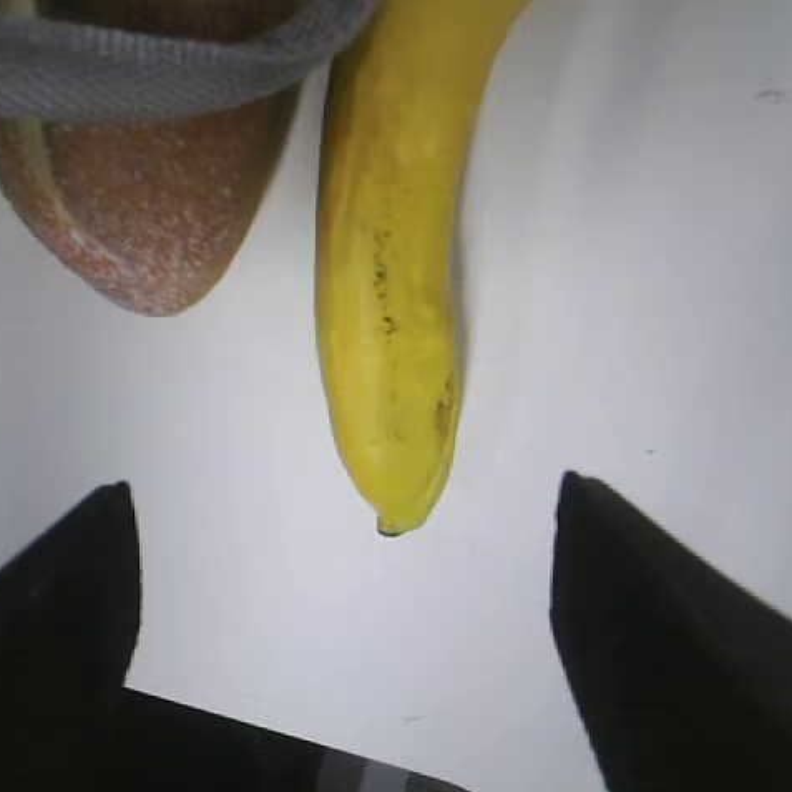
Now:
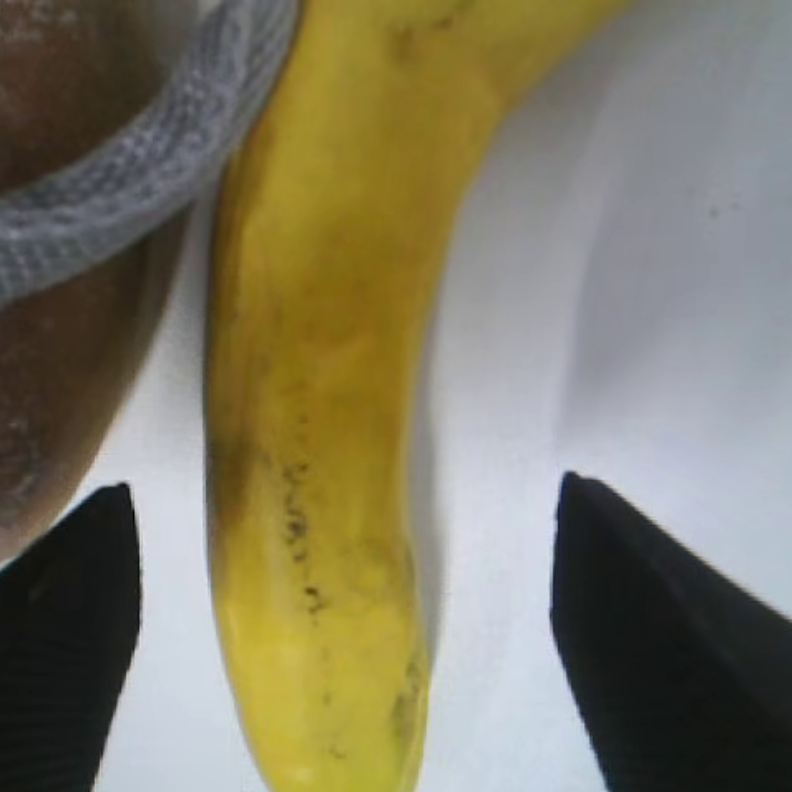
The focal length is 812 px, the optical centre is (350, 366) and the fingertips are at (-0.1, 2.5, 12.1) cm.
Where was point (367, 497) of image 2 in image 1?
[426, 258]
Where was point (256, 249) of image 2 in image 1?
[364, 88]
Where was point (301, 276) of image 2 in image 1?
[391, 107]
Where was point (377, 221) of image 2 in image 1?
[444, 67]
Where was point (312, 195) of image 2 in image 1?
[401, 52]
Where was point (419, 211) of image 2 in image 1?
[471, 61]
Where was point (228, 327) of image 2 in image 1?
[344, 140]
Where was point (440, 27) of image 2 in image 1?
out of view
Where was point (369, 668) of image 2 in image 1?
[422, 377]
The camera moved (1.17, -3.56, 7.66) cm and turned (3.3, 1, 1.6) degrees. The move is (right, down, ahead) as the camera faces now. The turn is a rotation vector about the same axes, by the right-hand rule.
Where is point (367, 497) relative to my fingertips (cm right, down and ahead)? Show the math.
In image 1: (426, 258)
Lens distortion: small
Without the rotation = (426, 258) rotated by (-3.3, -1, -1.6) degrees = (409, 304)
Shift in y = 304 - 497 = -193 px
Pixels from centre = 304 - 366 = -62 px
Depth = (focal length * move down - pixels from centre * move ahead) / shift = (812 * (-3.56) - (-62) * 7.66) / (-193) = (-2890.72 - (-474.92)) / (-193) = -2415.8 / (-193) = 12.5 cm
Right of the camera = (x - centre x) * depth / focal length = (367 - 350) * 12.5 / 812 = 0.3 cm
Down from the camera = (y - centre y) * depth / focal length = (497 - 366) * 12.5 / 812 = 2.0 cm
From the fingertips = (right, down, depth) - fingertips = (0.3, 2.0, 12.5) - (-0.1, 2.5, 12.1) = (0.4, -0.5, 0.4) cm
Between the fingers? maybe
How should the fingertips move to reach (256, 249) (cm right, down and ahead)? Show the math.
In image 1: (364, 88)
Lens distortion: small
Without the rotation = (364, 88) rotated by (-3.3, -1, -1.6) degrees = (343, 139)
Shift in y = 139 - 249 = -110 px
Pixels from centre = 139 - 366 = -227 px
Depth = (focal length * move down - pixels from centre * move ahead) / shift = (812 * (-3.56) - (-227) * 7.66) / (-110) = (-2890.72 - (-1738.82)) / (-110) = -1151.9 / (-110) = 10.5 cm
Right of the camera = (x - centre x) * depth / focal length = (256 - 350) * 10.5 / 812 = -1.2 cm
Down from the camera = (y - centre y) * depth / focal length = (249 - 366) * 10.5 / 812 = -1.5 cm
From the fingertips = (right, down, depth) - fingertips = (-1.2, -1.5, 10.5) - (-0.1, 2.5, 12.1) = (-1.1, -4.0, -1.6) cm
Between the fingers? no
